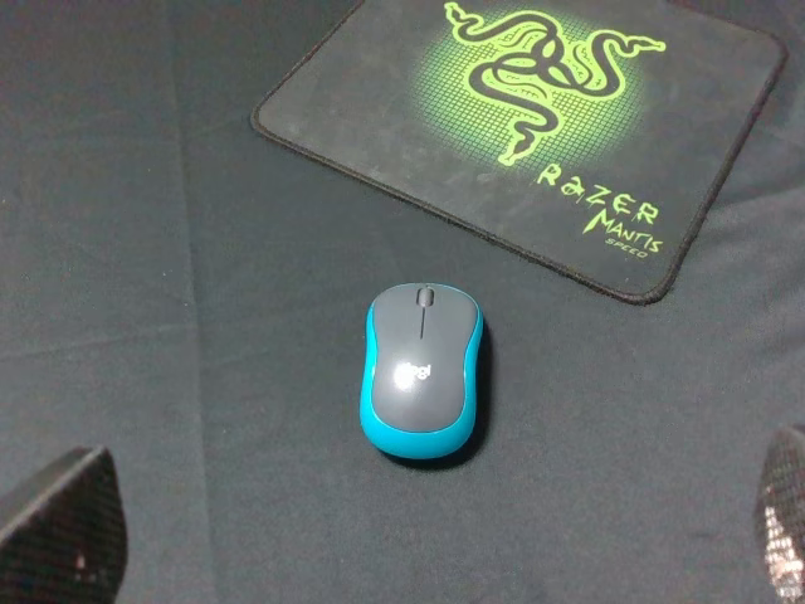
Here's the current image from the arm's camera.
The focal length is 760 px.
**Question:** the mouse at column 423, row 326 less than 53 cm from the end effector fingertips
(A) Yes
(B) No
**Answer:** A

